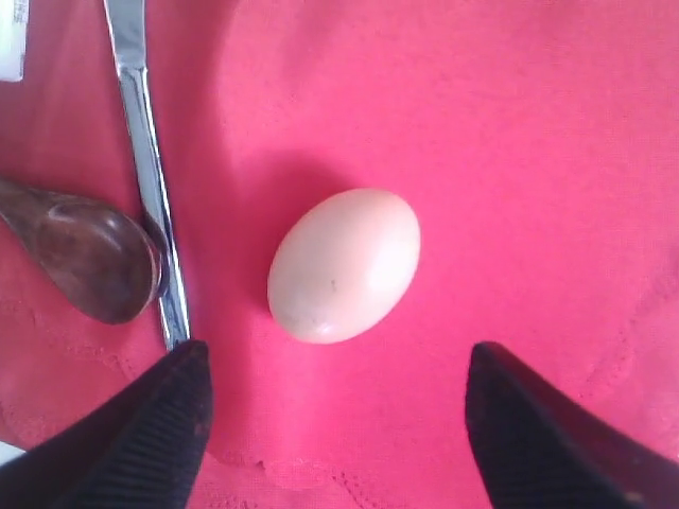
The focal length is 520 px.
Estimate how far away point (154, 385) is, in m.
0.093
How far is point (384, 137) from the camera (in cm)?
18.1
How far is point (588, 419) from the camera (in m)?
0.085
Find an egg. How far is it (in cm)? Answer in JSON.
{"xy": [345, 262], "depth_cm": 15.6}
